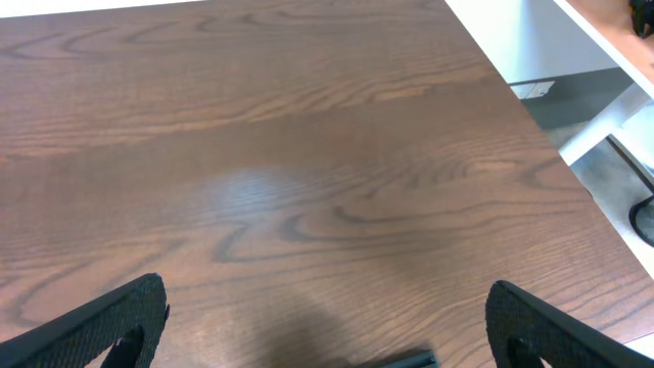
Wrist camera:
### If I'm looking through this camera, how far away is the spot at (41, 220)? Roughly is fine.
about 43 cm

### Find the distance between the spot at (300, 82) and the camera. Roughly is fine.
about 59 cm

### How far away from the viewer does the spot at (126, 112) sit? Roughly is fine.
about 53 cm

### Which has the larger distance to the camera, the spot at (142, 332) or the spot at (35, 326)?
the spot at (35, 326)

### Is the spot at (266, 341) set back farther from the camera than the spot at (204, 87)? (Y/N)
N

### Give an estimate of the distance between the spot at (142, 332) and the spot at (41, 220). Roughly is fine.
about 48 cm

